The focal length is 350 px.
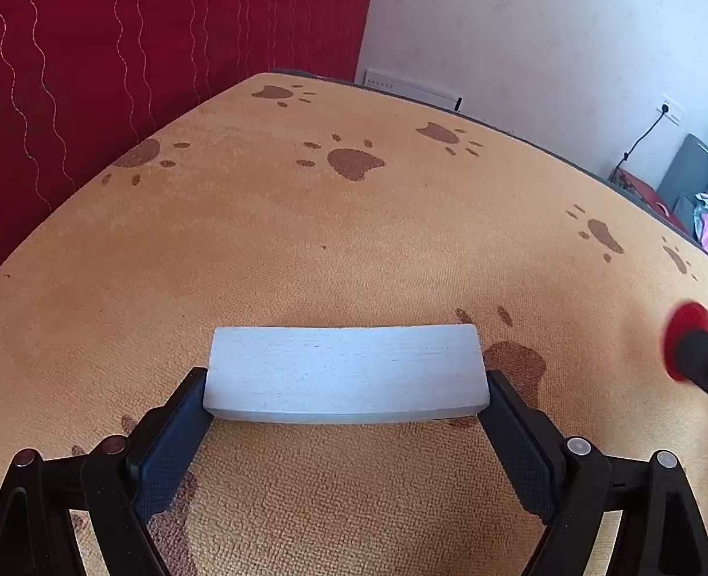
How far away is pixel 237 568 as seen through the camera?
0.266ft

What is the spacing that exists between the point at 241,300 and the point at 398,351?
74 millimetres

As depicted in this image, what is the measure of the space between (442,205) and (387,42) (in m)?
1.31

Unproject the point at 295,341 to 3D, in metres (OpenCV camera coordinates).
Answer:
(-0.019, 0.017, 0.112)

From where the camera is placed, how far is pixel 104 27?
14.4 cm

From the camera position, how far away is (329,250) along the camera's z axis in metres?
0.18

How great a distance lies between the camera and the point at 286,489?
10.2cm

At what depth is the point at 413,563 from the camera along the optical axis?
9.1 centimetres

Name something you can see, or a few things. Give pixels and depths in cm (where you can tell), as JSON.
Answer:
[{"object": "red quilted cover", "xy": [86, 28]}, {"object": "pale wooden block", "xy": [345, 372], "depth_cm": 10.7}, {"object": "orange paw-print cloth", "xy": [345, 229], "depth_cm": 18.9}]

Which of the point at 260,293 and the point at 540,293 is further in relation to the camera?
the point at 540,293

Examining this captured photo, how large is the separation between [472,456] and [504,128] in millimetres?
1502

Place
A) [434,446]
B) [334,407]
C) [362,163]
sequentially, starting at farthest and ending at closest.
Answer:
1. [362,163]
2. [434,446]
3. [334,407]

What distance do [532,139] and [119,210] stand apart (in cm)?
154.8

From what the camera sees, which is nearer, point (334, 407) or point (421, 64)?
point (334, 407)

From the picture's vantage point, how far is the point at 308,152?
236mm

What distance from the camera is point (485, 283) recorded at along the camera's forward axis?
0.596ft

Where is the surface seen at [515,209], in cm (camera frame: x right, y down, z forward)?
(12.0, -5.7, 23.8)

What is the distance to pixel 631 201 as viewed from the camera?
32.9 cm
